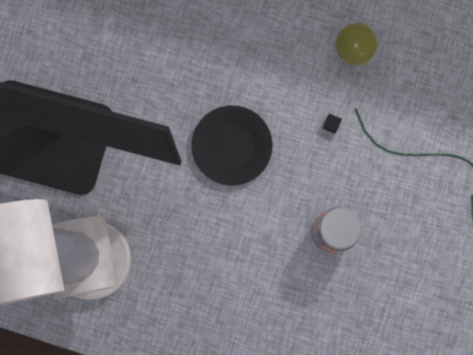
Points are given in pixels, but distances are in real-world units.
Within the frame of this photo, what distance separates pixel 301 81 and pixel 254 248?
31.7cm

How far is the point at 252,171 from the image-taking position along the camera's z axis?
157.9 centimetres

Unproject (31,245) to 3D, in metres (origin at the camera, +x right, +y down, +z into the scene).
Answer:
(-0.245, 0.082, 1.051)

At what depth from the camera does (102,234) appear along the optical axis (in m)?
1.410

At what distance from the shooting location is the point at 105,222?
4.704 ft

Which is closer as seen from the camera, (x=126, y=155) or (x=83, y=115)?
(x=83, y=115)

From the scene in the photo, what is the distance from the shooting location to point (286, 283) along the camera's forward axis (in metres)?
1.569

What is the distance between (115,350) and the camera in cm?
155.1

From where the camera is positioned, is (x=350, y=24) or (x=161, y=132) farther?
(x=350, y=24)

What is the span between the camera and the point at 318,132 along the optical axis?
1.602 meters

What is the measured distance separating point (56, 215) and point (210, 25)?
0.447 metres

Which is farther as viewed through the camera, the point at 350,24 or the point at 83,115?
the point at 350,24

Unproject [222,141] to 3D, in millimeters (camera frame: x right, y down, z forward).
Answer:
(-25, -65, 1594)

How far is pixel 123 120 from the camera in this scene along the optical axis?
3.689 ft

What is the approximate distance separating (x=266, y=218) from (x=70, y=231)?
1.354 ft

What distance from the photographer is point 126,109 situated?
1603mm

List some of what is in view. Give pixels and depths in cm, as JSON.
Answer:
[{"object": "jar", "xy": [336, 230], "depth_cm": 144.9}, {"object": "plate", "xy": [231, 145], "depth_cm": 159.3}]

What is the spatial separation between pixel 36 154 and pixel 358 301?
63.4 cm
